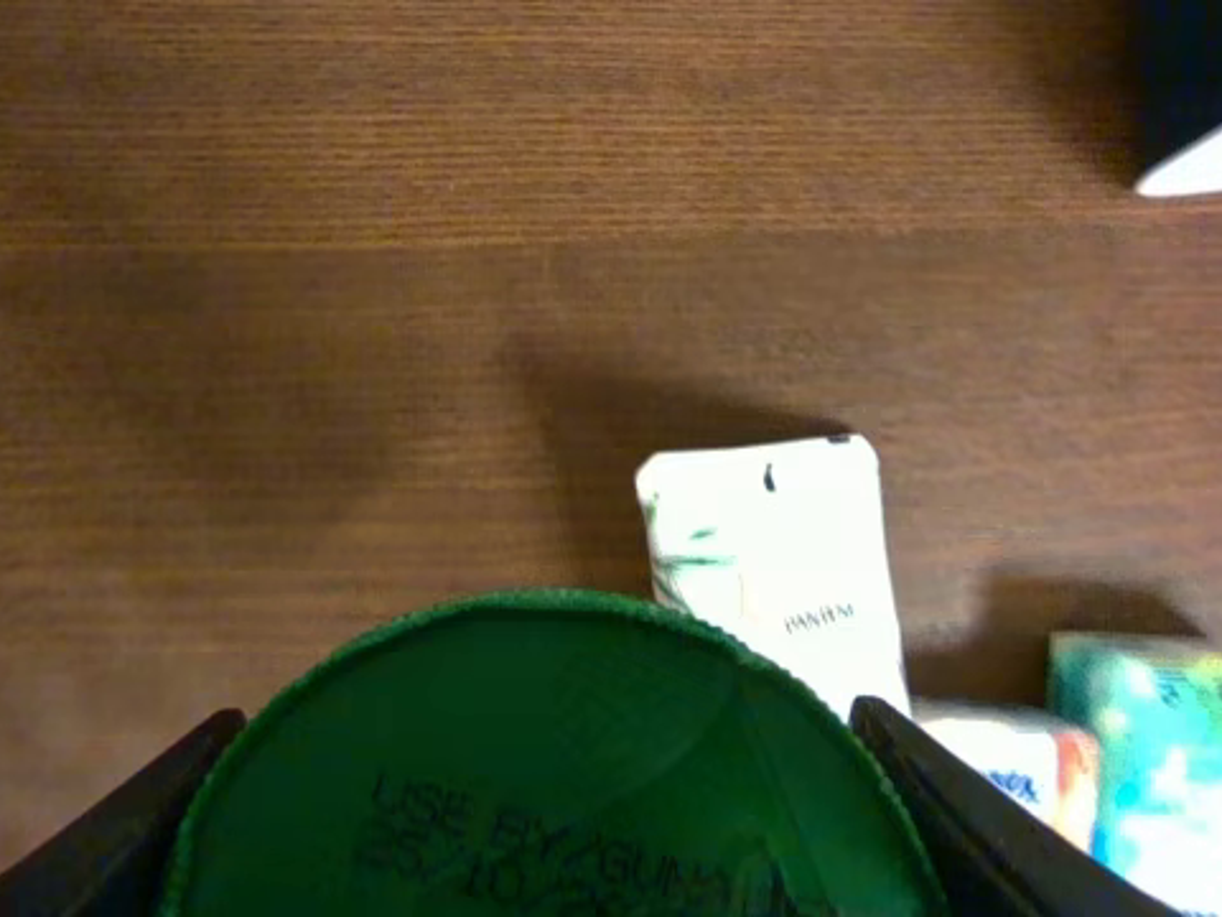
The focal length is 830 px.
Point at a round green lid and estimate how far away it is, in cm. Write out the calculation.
Location: (546, 755)
Edges: (225, 753), (866, 753)
Apparent size = 866 − 225 = 641 px
Physical size ≈ 5.4 cm
Distance from the camera = focal length × physical size / apparent size = 830 × 5.4 / 641 = 7.0 cm
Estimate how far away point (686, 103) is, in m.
0.212
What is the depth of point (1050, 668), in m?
0.220
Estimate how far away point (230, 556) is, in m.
0.213
